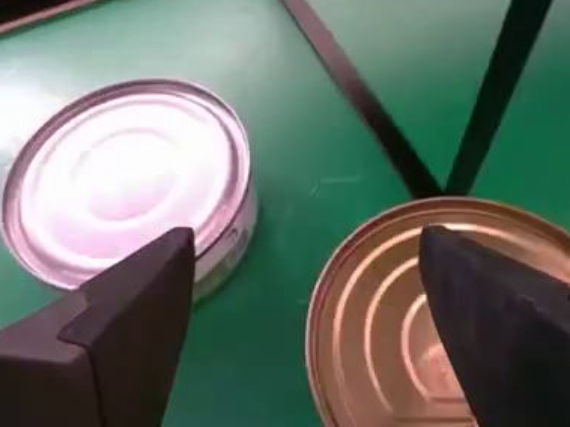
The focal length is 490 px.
Need to know: does aligning with the silver-topped can near (128, 179) require a leftward move of the jaws? (Y/N) Y
how far ahead along the gripper direction is the silver-topped can near (128, 179)
Report lengths in millimetres. Leave out the unit. 50
